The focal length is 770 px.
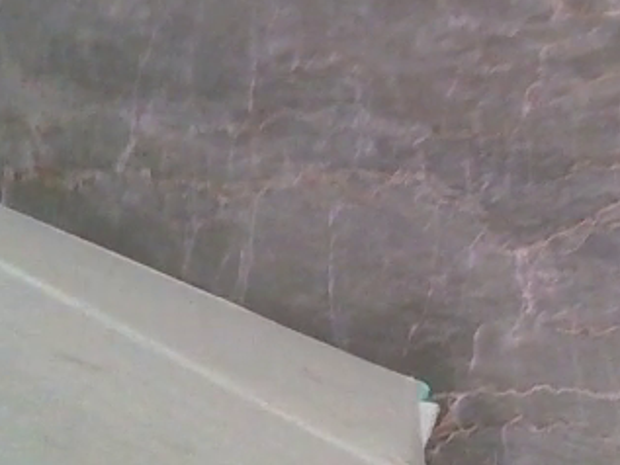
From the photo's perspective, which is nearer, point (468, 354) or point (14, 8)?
point (468, 354)

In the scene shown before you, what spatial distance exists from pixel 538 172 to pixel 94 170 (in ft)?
0.410

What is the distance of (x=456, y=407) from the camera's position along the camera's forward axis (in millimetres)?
204

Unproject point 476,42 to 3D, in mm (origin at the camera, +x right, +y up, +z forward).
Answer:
(48, 55, 217)

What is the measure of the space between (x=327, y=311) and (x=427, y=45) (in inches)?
3.19

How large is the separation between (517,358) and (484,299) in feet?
0.061

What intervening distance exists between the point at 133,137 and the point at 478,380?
0.387 feet

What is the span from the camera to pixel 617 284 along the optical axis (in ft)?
0.667

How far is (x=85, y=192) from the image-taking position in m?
0.226

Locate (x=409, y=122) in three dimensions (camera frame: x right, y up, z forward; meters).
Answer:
(0.029, 0.031, 0.217)

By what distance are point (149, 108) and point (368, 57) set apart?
6.4 centimetres

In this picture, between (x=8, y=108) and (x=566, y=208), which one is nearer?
(x=566, y=208)

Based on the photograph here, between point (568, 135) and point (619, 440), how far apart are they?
8.6 cm

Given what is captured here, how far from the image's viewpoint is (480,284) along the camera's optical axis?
0.683 feet

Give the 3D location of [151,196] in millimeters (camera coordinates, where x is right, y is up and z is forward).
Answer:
(-43, 10, 223)

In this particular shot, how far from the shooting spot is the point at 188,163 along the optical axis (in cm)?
22.3

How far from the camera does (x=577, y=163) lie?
0.686ft

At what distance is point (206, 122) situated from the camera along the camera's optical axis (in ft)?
0.735

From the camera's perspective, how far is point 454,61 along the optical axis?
217mm

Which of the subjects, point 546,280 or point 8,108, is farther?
point 8,108

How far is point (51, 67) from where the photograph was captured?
0.760ft
